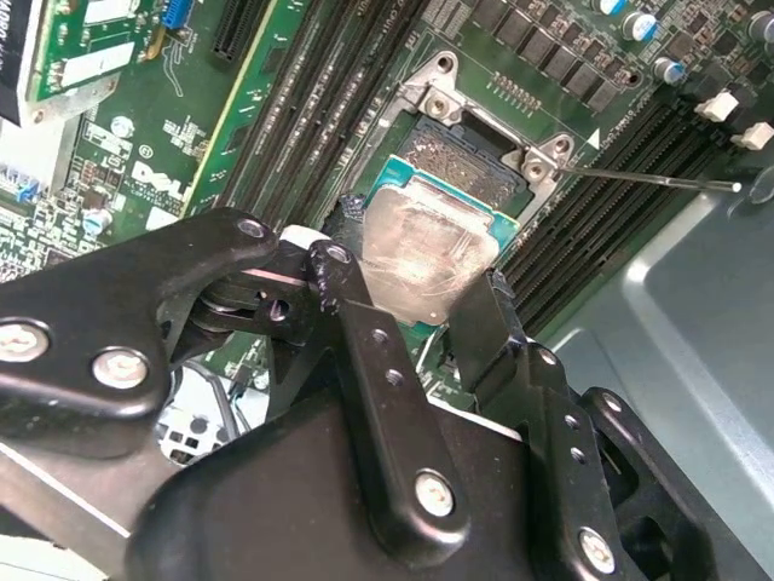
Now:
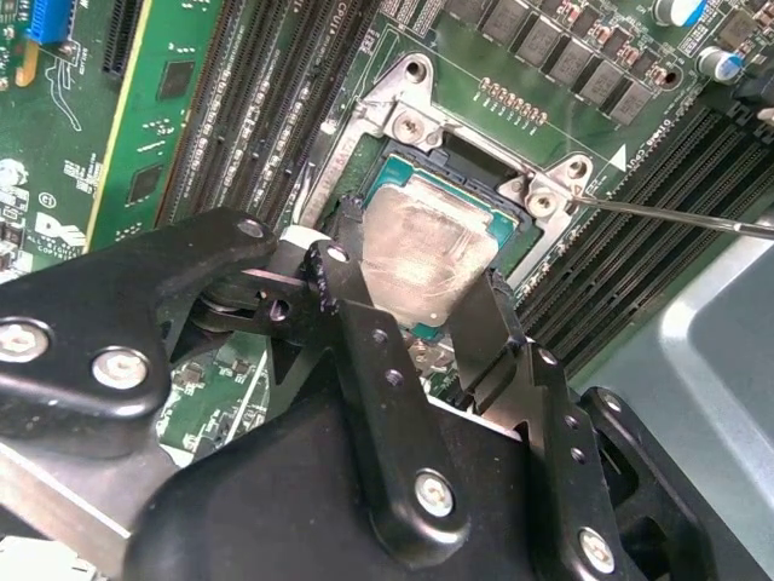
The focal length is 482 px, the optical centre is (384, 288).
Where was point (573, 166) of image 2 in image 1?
[559, 143]
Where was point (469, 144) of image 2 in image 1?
[482, 122]
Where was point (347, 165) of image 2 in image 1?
[386, 134]
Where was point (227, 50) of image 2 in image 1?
[304, 40]
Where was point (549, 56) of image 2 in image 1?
[544, 58]
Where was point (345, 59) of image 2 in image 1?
[394, 52]
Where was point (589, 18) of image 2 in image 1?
[575, 31]
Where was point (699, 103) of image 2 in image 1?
[654, 99]
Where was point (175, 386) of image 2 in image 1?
hidden
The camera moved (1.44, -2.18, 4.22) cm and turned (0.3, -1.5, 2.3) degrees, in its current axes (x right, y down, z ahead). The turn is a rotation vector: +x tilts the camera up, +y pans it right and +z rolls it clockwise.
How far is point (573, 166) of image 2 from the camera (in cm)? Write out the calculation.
In image 1: (559, 143)
Lens distortion: small
Without the rotation = (559, 143) rotated by (-0.3, 1.5, -2.3) degrees = (567, 137)
Shift in y = 137 - 166 = -29 px
Pixels from centre = 137 - 288 = -151 px
Depth = (focal length * move down - pixels from centre * move ahead) / shift = (482 * (-2.18) - (-151) * 4.22) / (-29) = (-1050.76 - (-637.22)) / (-29) = -413.54 / (-29) = 14.3 cm
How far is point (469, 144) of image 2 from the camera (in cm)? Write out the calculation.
In image 1: (482, 122)
Lens distortion: small
Without the rotation = (482, 122) rotated by (-0.3, 1.5, -2.3) degrees = (488, 120)
Shift in y = 120 - 144 = -24 px
Pixels from centre = 120 - 288 = -168 px
Depth = (focal length * move down - pixels from centre * move ahead) / shift = (482 * (-2.18) - (-168) * 4.22) / (-24) = (-1050.76 - (-708.96)) / (-24) = -341.8 / (-24) = 14.2 cm
